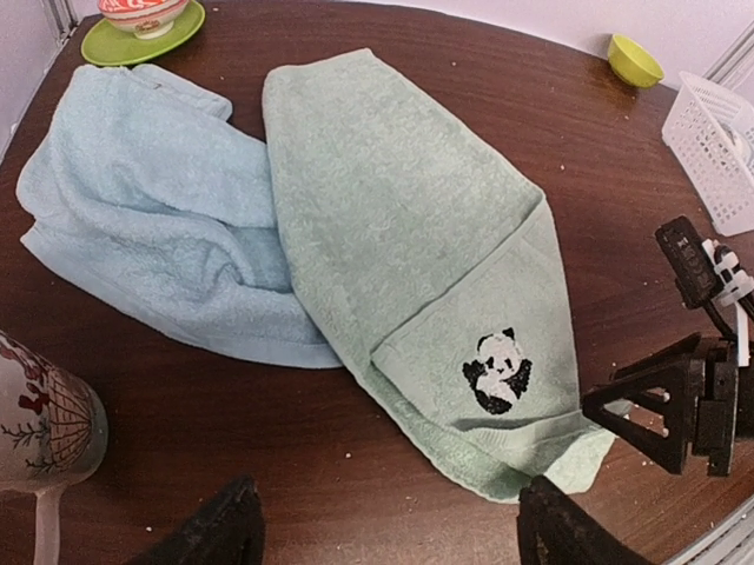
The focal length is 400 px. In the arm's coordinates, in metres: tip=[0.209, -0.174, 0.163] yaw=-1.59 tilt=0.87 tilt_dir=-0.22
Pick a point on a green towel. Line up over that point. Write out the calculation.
Green towel: at (420, 241)
Going straight down, the gripper lands at: (332, 476)
Error right in the picture ≈ 0.058 m
Error up in the picture ≈ 0.173 m
Picture right, in the arm's axes = (cos(yaw), sin(yaw)) = (cos(-1.59), sin(-1.59)) = (-0.019, -1.000)
Picture up, in the arm's axes = (-sin(yaw), cos(yaw)) = (1.000, -0.019)
Move = error right × picture right + error up × picture up = 0.058 × (-0.019, -1.000) + 0.173 × (1.000, -0.019) = (0.172, -0.061) m
Goal = tip + move = (0.209, -0.174) + (0.172, -0.061) = (0.381, -0.235) m
Length of the move = √(0.172² + (-0.061)²) = 0.182 m
Lined up before moving (within 0.02 m)? 0.182 ≥ 0.02, so no
